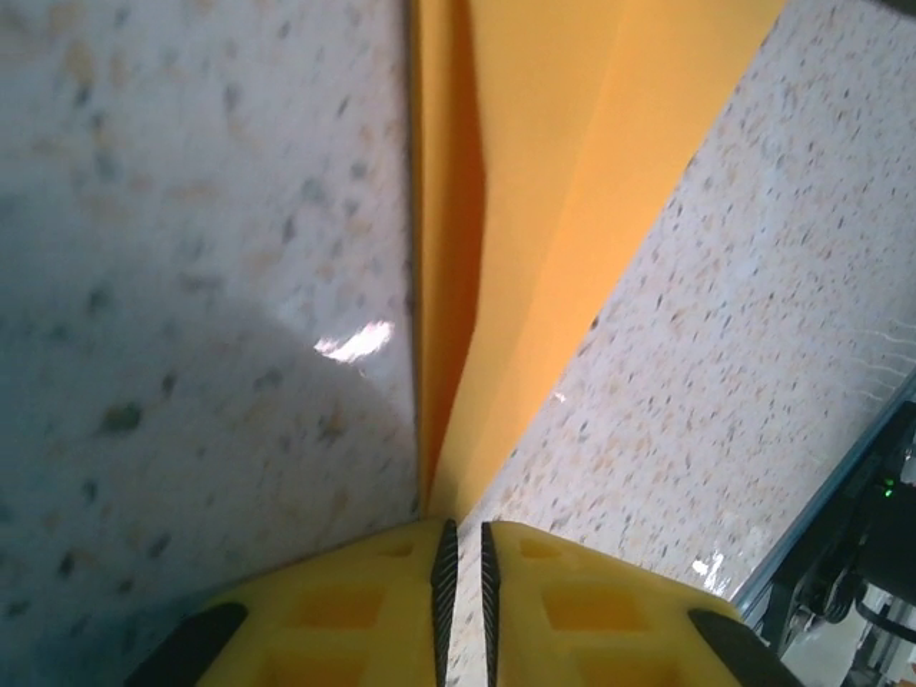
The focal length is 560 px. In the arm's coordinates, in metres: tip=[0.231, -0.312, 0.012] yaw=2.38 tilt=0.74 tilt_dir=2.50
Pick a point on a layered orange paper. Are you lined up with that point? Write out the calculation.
Layered orange paper: at (564, 113)
Where the gripper would land, going straight down: (453, 537)
Error right in the image: about 0.020 m
Error up in the image: about 0.067 m
Image right, in the arm's axes = (cos(yaw), sin(yaw)) = (cos(2.38), sin(2.38)) = (-0.724, 0.690)
Image up, in the arm's axes = (-sin(yaw), cos(yaw)) = (-0.690, -0.724)
Move = error right * image right + error up * image up = 0.020 * (-0.724, 0.690) + 0.067 * (-0.690, -0.724) = (-0.061, -0.035) m
New position = tip + move = (0.231, -0.312) + (-0.061, -0.035) = (0.170, -0.347) m
Distance to move = sqrt((-0.061)^2 + (-0.035)^2) = 0.070 m
Lined up (within 0.02 m)? 0.070 >= 0.02, so no
